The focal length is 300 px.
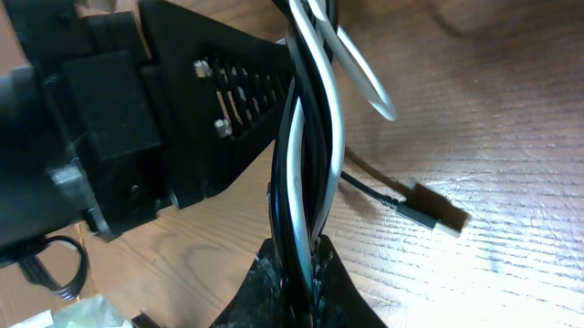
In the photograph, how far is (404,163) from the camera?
171 millimetres

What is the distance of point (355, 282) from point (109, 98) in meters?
0.192

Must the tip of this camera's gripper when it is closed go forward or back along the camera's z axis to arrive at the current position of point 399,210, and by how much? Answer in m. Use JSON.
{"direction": "forward", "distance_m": 0.083}

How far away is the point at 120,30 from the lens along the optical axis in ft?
0.296

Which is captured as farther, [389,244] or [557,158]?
[389,244]

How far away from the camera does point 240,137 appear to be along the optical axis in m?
0.111

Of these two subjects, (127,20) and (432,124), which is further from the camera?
(432,124)

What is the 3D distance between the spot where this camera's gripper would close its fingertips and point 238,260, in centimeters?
22.8

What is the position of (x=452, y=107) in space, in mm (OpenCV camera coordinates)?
(83, -28, 150)

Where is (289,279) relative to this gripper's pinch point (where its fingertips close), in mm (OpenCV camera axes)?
(0, -5, -19)

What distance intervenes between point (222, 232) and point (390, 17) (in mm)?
255

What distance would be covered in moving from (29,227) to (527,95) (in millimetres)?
195

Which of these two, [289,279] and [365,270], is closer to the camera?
[289,279]

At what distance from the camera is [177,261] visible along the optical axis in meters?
0.413

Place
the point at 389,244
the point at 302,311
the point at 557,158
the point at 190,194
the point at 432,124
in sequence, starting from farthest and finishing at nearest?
the point at 389,244 → the point at 432,124 → the point at 557,158 → the point at 190,194 → the point at 302,311

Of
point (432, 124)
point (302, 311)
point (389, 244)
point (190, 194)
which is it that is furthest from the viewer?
point (389, 244)

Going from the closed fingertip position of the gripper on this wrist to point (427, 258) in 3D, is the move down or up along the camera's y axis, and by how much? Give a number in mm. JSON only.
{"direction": "down", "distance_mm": 21}

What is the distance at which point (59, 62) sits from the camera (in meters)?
0.084

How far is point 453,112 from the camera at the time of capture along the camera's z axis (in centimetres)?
15.0

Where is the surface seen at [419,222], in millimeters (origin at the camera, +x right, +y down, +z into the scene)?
(75, 35, 170)

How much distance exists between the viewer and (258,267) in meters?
0.077

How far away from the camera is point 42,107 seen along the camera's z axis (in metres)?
0.086

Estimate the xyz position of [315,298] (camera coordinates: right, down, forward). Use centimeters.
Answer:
(0.6, 3.4, 7.3)

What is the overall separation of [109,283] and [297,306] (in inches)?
31.15

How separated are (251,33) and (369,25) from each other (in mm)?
101

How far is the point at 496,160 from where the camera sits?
14.1 cm

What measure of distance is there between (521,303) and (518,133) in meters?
0.085
